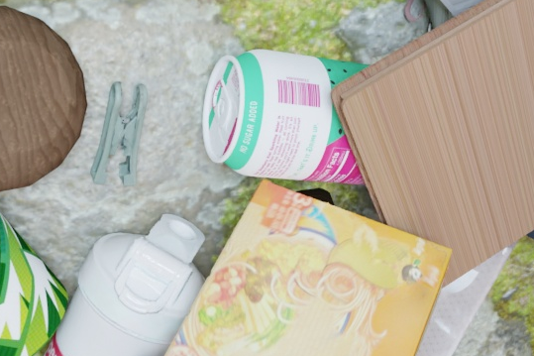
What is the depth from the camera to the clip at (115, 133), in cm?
63.2
